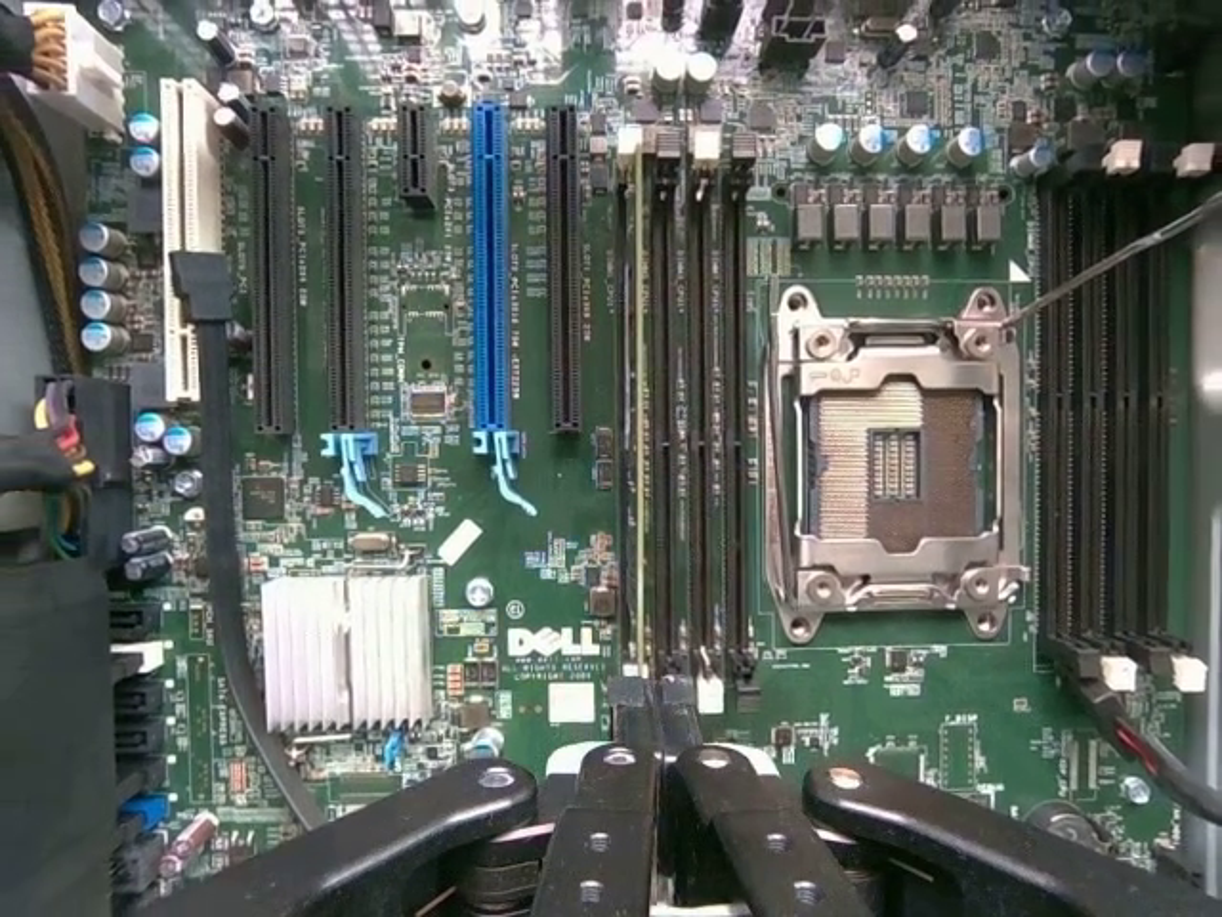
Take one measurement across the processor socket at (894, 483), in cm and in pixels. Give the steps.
Real span ≈ 8.4 cm
Opposite edges: (893, 320), (896, 611)
Span in the image = √((896 − 893)² + (611 − 320)²) = 291 px
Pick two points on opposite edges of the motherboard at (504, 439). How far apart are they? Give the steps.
Real span ≈ 30.7 cm
Opposite edges: (133, 446), (1185, 428)
Span in the image = √((1185 − 133)² + (446 − 428)²) = 1052 px
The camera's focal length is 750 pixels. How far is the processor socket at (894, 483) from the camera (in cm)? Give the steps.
Depth = focal length × real span ÷ span in the image = 750 × 8.4 ÷ 291 = 21.6 cm
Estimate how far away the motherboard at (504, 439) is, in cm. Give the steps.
Depth = focal length × real span ÷ span in the image = 750 × 30.7 ÷ 1052 = 21.9 cm
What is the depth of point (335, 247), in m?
0.208
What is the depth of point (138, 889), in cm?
20.6
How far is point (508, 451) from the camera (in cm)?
20.5
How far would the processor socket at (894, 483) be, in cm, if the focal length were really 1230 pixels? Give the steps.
Depth = focal length × real span ÷ span in the image = 1230 × 8.4 ÷ 291 = 35.5 cm
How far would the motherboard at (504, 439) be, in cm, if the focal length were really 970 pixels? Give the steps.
Depth = focal length × real span ÷ span in the image = 970 × 30.7 ÷ 1052 = 28.3 cm
